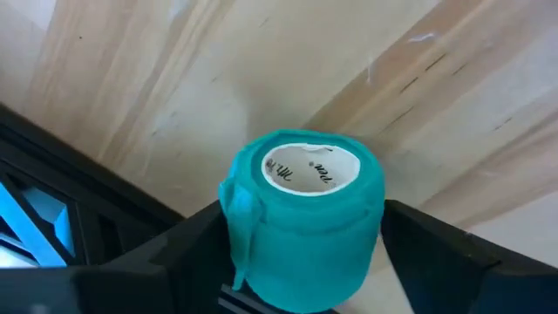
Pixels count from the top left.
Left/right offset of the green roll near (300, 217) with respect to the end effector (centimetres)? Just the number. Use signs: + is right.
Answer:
-0.5
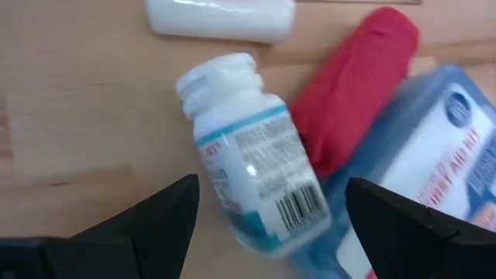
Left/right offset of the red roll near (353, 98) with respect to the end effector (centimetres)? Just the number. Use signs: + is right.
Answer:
4.4
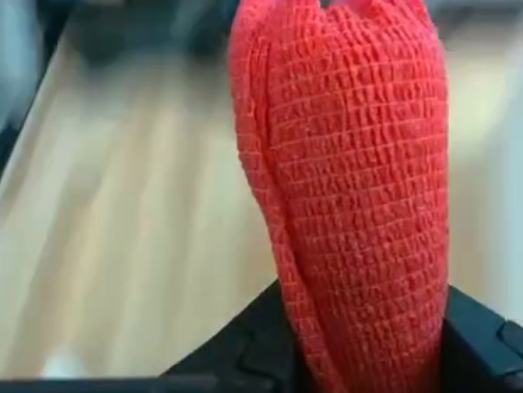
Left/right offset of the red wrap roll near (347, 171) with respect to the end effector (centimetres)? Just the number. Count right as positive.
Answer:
-0.7
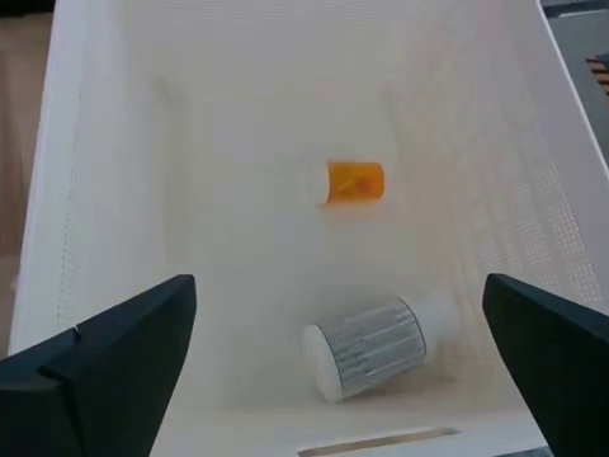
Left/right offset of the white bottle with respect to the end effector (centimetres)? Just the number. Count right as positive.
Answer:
3.1
